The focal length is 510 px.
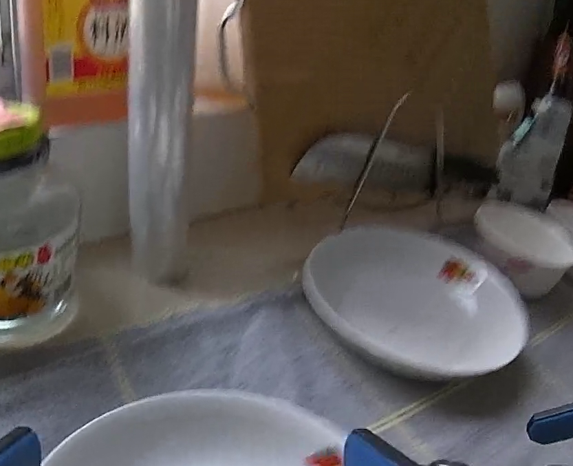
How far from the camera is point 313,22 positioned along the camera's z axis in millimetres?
416

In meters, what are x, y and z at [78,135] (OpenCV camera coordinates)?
(-0.163, -0.082, 0.384)

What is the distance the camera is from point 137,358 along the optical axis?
31.4cm

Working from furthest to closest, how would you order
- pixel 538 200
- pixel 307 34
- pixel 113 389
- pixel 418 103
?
1. pixel 538 200
2. pixel 418 103
3. pixel 307 34
4. pixel 113 389

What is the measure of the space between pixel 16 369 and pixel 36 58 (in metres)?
0.240

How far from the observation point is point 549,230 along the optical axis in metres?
0.487

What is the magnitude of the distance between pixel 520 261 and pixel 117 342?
0.339 meters

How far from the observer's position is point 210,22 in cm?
42.4

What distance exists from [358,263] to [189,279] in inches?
5.55

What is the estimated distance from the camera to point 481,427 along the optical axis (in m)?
0.307

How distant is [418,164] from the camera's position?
1.654 feet

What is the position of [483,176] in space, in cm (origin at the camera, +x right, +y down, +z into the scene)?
(22.8, -7.0, 56.2)

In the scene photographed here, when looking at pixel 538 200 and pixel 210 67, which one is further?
pixel 538 200

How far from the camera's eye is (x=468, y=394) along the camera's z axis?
0.333 metres

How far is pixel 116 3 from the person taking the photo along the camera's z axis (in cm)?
35.9

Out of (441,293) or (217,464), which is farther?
(441,293)

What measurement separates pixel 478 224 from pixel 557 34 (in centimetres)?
43.3
